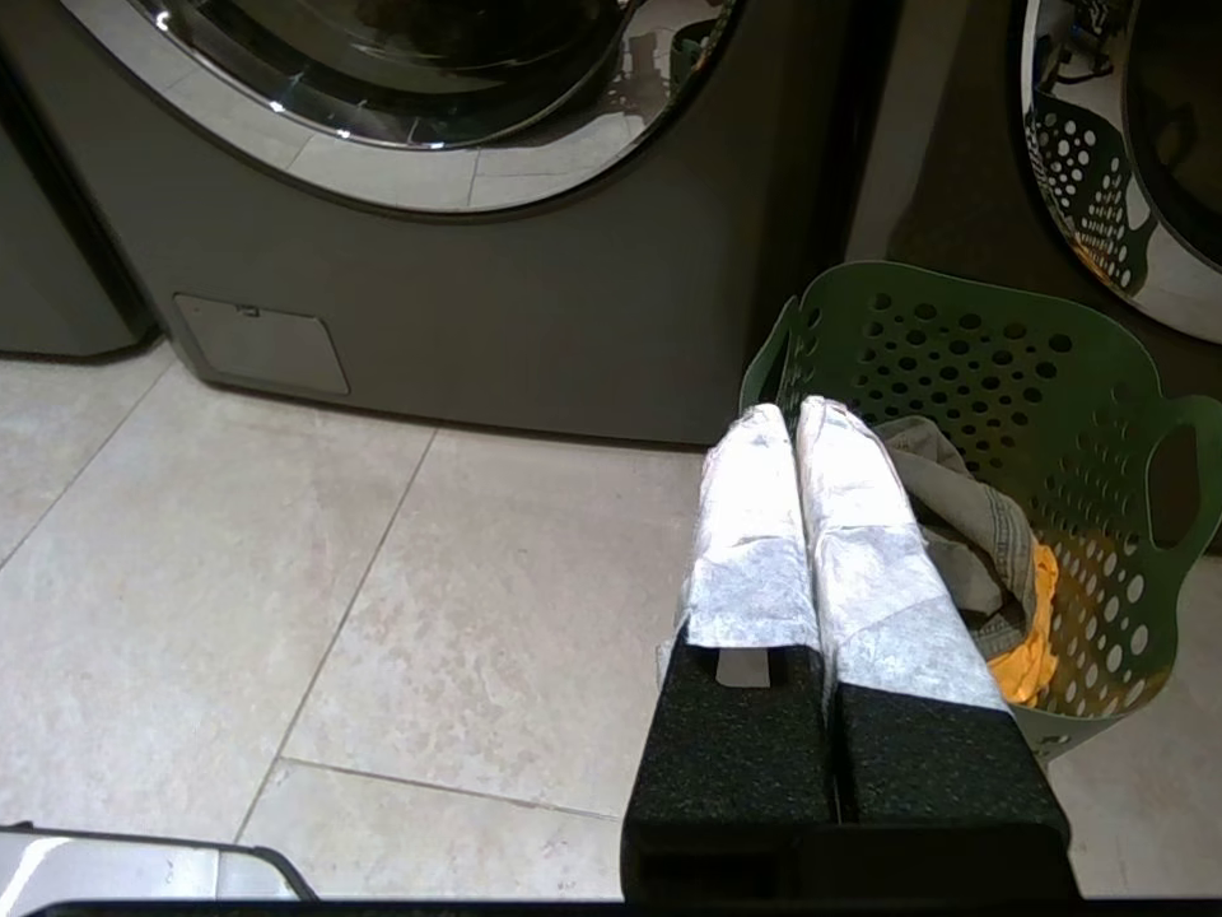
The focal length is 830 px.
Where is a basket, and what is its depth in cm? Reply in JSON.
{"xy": [905, 341], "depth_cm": 73.6}
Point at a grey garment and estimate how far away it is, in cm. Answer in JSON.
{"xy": [979, 545], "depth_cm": 65.4}
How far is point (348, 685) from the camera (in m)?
0.74
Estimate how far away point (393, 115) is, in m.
0.66
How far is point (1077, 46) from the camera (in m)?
0.53
